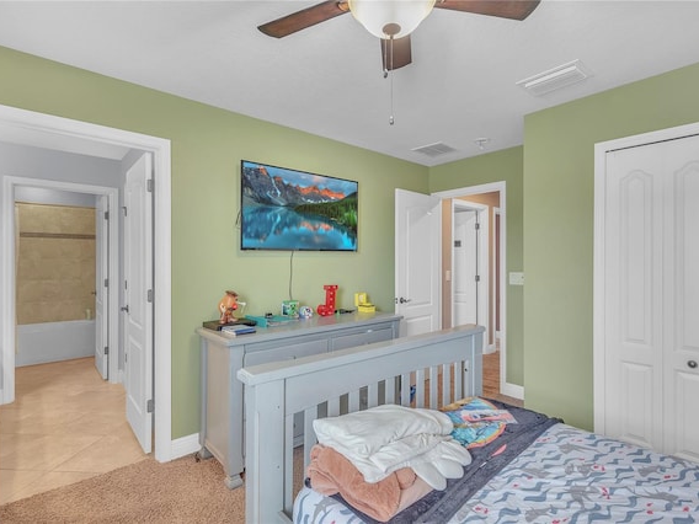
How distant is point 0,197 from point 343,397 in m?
3.57

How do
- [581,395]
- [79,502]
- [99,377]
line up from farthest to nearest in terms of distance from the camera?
[99,377]
[581,395]
[79,502]

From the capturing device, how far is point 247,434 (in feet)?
4.40

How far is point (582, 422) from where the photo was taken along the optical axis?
2582mm

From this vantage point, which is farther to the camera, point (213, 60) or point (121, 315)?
point (121, 315)

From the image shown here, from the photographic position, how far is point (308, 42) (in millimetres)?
1979

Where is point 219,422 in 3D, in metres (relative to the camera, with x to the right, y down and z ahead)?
(-0.82, 1.01, 2.47)

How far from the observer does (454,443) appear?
1411 millimetres

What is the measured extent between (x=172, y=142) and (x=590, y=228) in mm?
2844

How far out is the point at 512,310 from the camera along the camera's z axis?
12.3ft

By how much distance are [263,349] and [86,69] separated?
1.95 m

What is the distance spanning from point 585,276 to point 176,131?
2922mm

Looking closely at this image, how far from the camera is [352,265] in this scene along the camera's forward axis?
12.2 feet

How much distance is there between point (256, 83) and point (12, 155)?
280 cm

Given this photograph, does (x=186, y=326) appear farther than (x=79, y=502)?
Yes

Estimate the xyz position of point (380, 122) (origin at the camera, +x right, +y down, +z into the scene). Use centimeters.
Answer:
(25, -111, 309)

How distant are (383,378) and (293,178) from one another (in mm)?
1972

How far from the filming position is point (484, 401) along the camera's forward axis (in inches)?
74.7

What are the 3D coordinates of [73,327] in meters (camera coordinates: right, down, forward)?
(-3.64, 0.87, 5.21)

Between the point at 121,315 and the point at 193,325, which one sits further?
the point at 121,315

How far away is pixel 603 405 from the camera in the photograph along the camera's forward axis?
2.47 m

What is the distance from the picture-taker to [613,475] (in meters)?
1.32

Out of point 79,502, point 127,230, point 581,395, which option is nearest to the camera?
point 79,502
